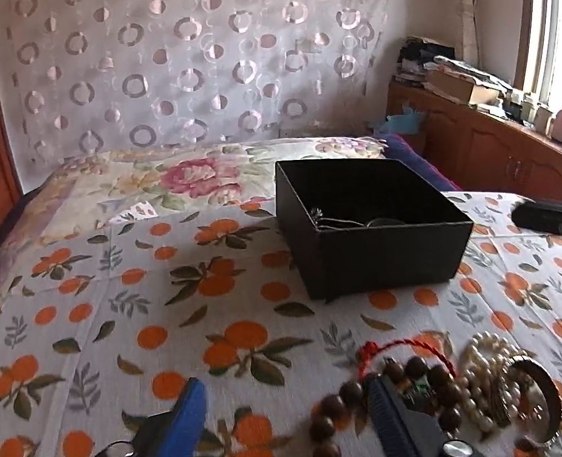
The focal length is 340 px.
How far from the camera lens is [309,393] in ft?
0.562

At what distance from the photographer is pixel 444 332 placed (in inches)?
8.22

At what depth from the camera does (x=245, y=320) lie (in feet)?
0.720

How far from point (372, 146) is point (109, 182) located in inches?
41.18

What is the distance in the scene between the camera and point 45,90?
156.0 centimetres

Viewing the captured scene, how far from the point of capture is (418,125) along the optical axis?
1.842 m

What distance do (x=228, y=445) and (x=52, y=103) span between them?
7.156 feet

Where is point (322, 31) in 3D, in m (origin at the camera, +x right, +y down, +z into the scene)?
(0.237, -1.231, 1.851)

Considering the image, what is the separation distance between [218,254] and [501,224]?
1.076ft

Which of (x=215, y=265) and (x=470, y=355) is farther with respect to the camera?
(x=215, y=265)

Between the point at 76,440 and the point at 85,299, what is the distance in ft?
0.401

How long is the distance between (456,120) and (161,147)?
1.704 metres

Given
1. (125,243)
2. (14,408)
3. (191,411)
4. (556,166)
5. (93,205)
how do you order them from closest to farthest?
(191,411), (14,408), (125,243), (93,205), (556,166)

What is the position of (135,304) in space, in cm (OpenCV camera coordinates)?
(-10.8, 5.2, 23.1)

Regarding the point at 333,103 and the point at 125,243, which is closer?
the point at 125,243

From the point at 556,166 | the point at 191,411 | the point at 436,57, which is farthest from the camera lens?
the point at 436,57

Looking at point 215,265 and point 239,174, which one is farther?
point 239,174

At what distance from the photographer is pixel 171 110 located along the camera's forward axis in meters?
1.900

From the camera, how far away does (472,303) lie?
23.5 centimetres

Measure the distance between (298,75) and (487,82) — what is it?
1101 millimetres

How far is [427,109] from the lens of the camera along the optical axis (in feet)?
5.997

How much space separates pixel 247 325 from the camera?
0.215 m

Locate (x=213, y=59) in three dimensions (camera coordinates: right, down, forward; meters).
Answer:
(-0.391, -1.013, 1.812)
